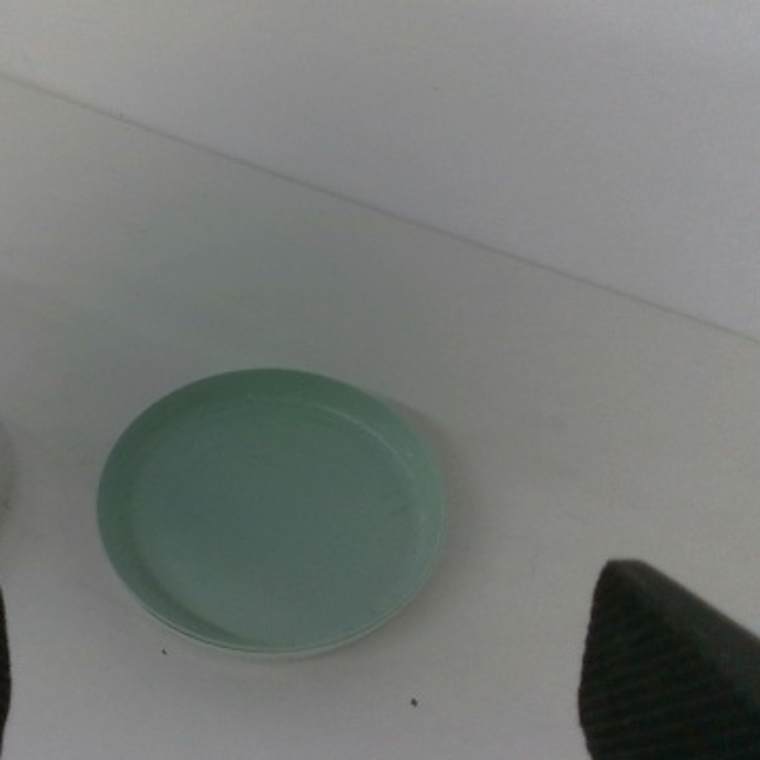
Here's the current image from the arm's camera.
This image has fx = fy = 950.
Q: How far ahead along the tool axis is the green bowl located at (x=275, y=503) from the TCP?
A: Approx. 37.8 cm
